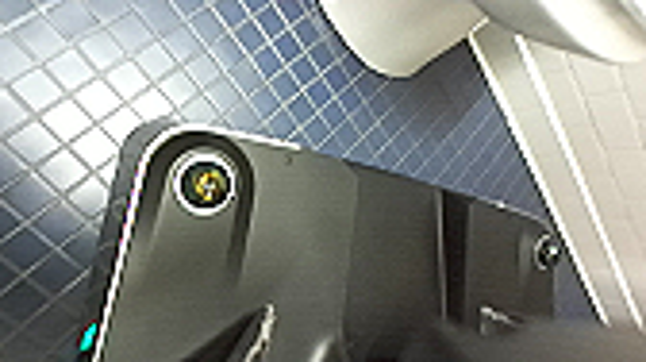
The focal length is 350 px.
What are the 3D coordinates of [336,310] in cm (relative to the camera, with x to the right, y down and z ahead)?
(1.9, 12.5, 36.2)

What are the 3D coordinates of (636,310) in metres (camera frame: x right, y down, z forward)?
(1.066, 0.398, 1.145)

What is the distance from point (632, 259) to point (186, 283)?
4.565 feet

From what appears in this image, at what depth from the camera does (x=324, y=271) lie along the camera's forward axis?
14.34 inches

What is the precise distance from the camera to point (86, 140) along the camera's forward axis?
1.543 feet

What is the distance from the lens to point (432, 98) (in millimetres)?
789

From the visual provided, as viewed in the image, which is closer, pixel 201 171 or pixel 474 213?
pixel 201 171

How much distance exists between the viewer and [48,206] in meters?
0.44

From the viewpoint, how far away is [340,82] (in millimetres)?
668

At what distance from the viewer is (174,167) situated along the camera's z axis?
30.5 cm

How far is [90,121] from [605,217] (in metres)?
1.37

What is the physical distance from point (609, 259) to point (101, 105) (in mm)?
1461

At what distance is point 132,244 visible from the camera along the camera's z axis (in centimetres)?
28.3

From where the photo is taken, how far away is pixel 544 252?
1.763 feet

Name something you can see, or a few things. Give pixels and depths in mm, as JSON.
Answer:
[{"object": "dark blue floor tiles", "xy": [78, 98], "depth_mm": 469}, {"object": "pale baseboard", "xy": [559, 144], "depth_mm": 986}]

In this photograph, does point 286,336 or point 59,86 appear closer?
point 286,336

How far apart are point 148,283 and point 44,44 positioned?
0.39 m
